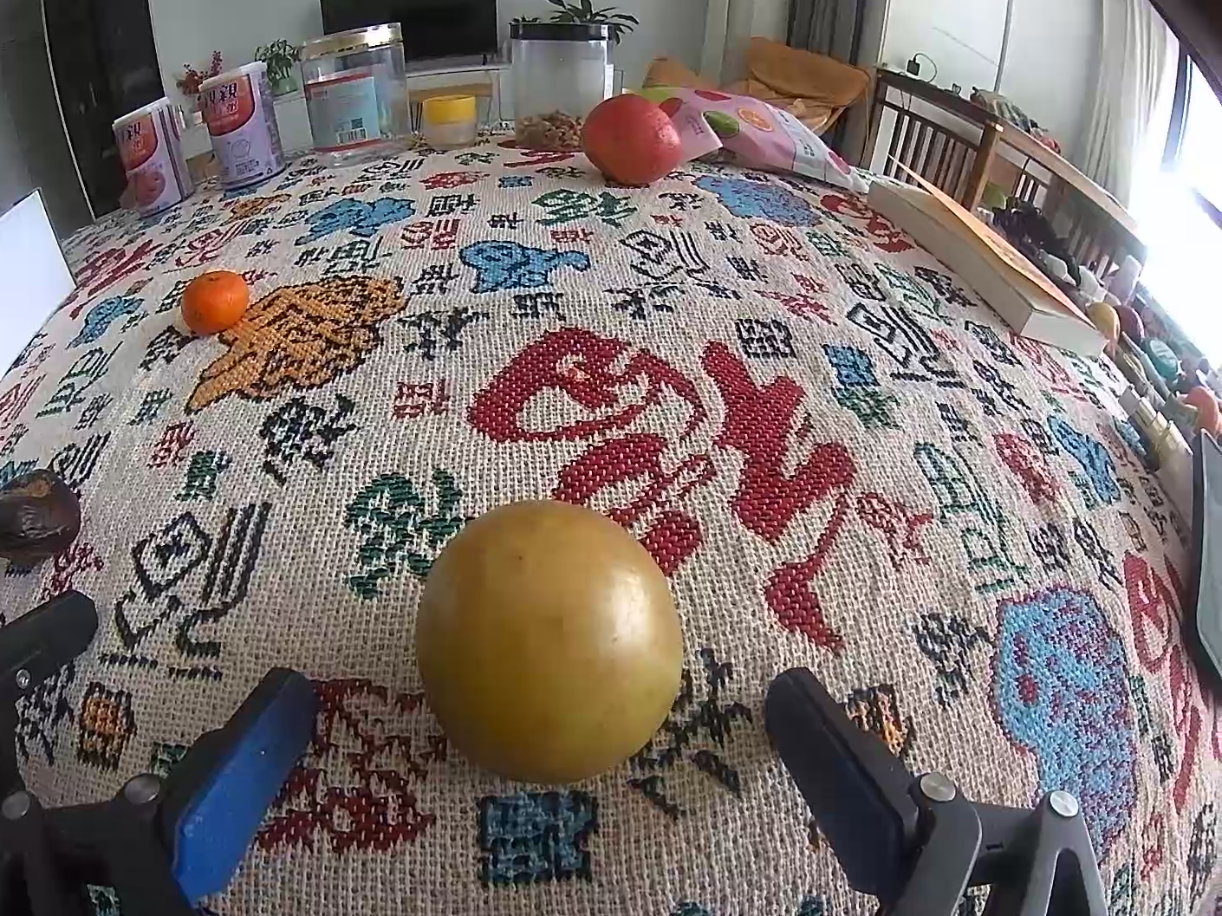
Carrying the pink snack bag near [755, 137] to the yellow-green fruit near [551, 644] means a horizontal move to the left in the frame.
Against the yellow-green fruit near [551, 644], in depth from the camera, the pink snack bag near [755, 137] is farther.
Sliding the pink snack bag near [755, 137] over to the yellow-green fruit near [551, 644] would move it in the image in this vertical direction: down.
